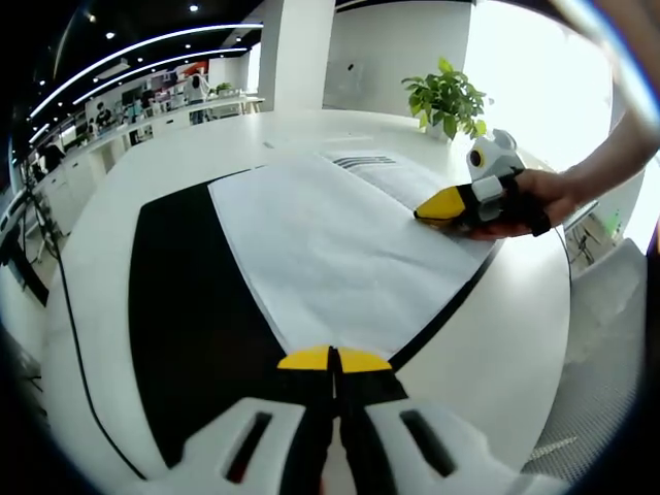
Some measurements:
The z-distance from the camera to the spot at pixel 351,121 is 75 cm.
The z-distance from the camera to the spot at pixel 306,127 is 58 cm.
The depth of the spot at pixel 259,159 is 35 cm.
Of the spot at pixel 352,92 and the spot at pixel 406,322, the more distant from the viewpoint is the spot at pixel 352,92.
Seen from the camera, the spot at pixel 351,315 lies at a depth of 14 cm.
